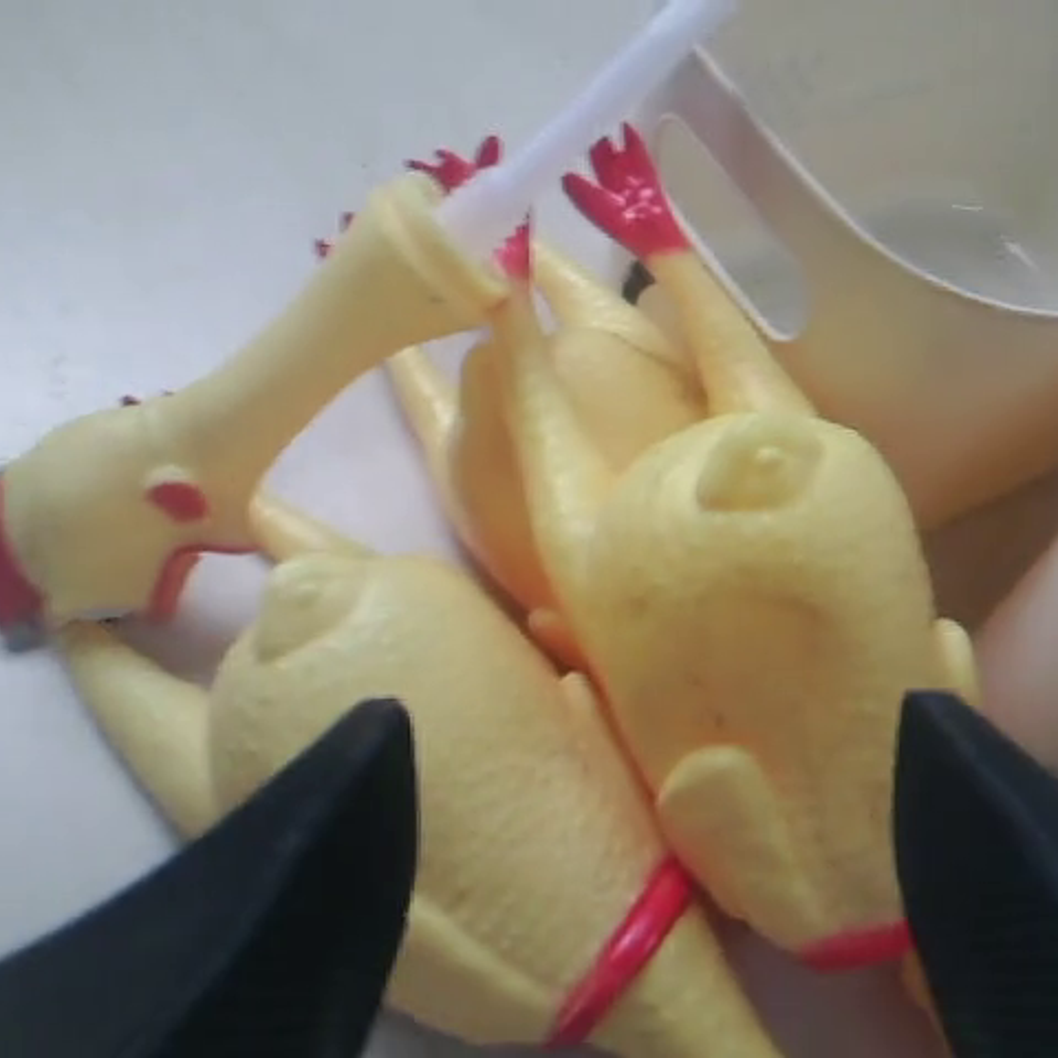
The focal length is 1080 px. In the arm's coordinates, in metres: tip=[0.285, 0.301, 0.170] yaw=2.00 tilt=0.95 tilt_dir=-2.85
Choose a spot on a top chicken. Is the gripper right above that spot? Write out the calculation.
Top chicken: at (759, 571)
Where the gripper would land: (511, 982)
Offset right in the picture ≈ 0.038 m
Offset up in the picture ≈ 0.068 m
Picture right, in the arm's axes = (cos(yaw), sin(yaw)) = (cos(2.00), sin(2.00)) = (-0.416, 0.909)
Picture up, in the arm's axes = (-sin(yaw), cos(yaw)) = (-0.909, -0.416)
Move = offset right · picture right + offset up · picture up = 0.038 · (-0.416, 0.909) + 0.068 · (-0.909, -0.416) = (-0.078, 0.006) m
Target = tip + move = (0.285, 0.301) + (-0.078, 0.006) = (0.207, 0.307) m
Length of the move = √((-0.078)² + 0.006²) = 0.078 m
Lined up (within 0.02 m)? 0.078 ≥ 0.02, so no
